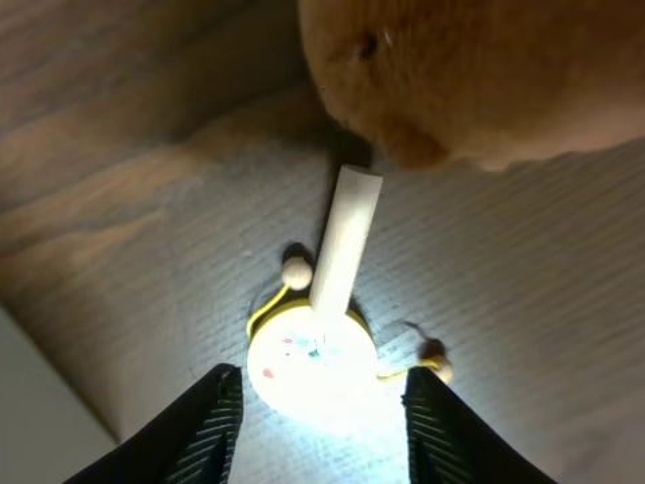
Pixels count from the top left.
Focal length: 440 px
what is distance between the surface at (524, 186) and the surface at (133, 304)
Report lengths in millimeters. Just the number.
160
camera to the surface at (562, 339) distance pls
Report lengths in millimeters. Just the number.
181
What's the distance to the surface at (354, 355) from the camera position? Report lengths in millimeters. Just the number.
168
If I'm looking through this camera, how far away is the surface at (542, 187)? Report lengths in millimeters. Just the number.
168
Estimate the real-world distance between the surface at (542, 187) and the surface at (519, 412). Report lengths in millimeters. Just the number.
97
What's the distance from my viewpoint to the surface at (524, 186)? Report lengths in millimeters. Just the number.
168
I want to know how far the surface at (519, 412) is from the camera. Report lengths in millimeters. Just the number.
188
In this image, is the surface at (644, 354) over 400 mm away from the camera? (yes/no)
No
